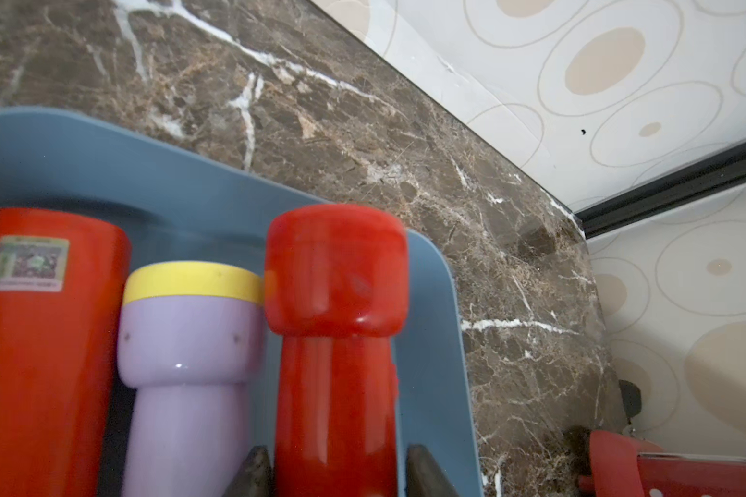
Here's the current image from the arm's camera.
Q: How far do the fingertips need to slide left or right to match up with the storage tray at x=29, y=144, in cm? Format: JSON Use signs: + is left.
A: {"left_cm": 8.7}
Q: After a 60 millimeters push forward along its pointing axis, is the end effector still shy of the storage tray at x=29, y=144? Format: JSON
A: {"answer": false}
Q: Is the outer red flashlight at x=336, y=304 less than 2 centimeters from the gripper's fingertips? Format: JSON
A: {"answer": false}
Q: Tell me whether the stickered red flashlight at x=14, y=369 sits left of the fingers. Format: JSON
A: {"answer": true}
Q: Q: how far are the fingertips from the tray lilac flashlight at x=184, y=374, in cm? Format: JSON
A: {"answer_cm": 5.0}
